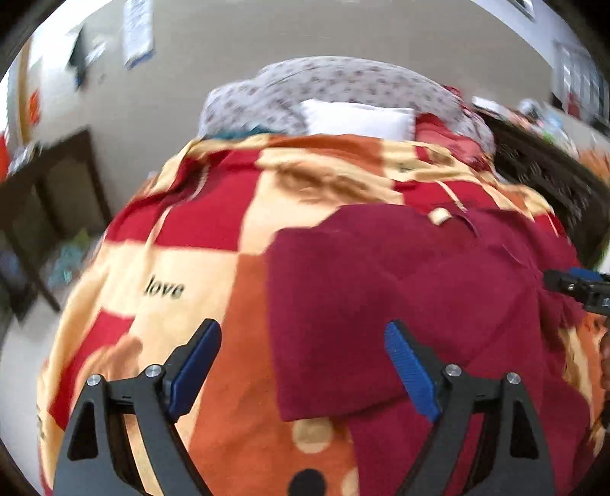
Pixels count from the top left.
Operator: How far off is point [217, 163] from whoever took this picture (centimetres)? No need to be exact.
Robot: 40 cm
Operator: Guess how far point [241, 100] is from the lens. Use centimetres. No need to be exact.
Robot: 70 cm
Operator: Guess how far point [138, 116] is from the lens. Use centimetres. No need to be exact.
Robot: 89 cm
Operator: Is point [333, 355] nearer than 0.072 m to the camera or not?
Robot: no
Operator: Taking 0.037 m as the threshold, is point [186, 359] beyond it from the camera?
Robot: yes
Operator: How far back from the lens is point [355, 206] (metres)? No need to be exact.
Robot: 0.25 m
